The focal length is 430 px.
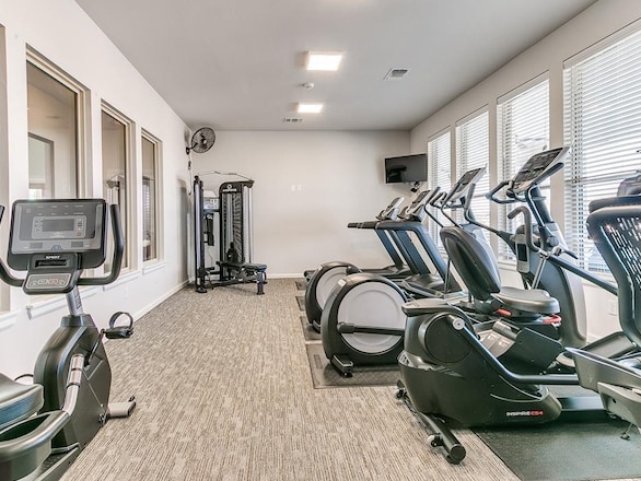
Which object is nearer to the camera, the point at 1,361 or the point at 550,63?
the point at 1,361

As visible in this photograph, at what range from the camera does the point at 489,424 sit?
2145 millimetres

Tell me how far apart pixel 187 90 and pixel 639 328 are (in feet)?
18.6

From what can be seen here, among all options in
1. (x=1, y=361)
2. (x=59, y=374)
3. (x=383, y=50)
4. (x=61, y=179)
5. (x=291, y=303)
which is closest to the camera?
(x=59, y=374)

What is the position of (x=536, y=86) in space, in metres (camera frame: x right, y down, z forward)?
(2.26, -1.61, 4.42)

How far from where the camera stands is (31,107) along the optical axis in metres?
3.08

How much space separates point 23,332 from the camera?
2.61m

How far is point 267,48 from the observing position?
4.33m

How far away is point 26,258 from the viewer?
198cm

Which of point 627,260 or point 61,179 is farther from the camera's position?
point 61,179

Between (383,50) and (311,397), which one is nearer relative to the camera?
(311,397)

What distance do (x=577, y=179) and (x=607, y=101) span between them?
0.70 meters

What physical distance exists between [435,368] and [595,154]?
2717mm

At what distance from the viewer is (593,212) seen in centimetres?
122

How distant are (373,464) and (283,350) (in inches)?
72.6

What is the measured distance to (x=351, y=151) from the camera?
8494 mm

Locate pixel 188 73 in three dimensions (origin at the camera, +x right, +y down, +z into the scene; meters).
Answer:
(-1.56, -1.98, 5.04)

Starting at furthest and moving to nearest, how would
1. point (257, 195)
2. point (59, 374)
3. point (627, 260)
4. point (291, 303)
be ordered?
1. point (257, 195)
2. point (291, 303)
3. point (59, 374)
4. point (627, 260)

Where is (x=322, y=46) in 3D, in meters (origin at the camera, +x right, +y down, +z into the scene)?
(0.02, -1.98, 4.33)

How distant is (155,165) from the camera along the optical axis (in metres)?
6.06

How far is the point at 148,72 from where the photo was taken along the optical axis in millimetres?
4982

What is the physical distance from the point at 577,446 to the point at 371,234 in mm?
6686

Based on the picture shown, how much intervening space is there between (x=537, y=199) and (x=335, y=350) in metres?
1.72
